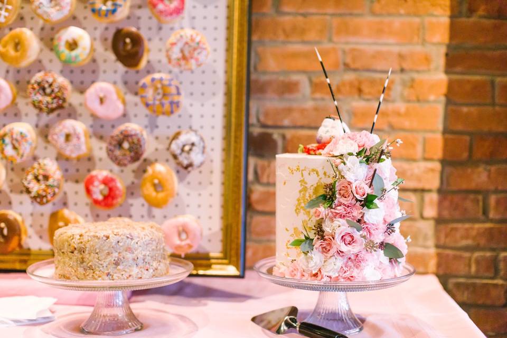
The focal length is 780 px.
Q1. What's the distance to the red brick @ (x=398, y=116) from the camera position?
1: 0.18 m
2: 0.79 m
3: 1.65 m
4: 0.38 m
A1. 3

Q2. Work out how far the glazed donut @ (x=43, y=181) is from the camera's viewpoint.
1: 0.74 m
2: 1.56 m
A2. 2

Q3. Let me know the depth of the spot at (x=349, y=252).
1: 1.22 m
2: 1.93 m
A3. 1

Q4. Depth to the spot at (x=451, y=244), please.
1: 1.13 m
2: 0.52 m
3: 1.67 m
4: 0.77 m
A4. 3

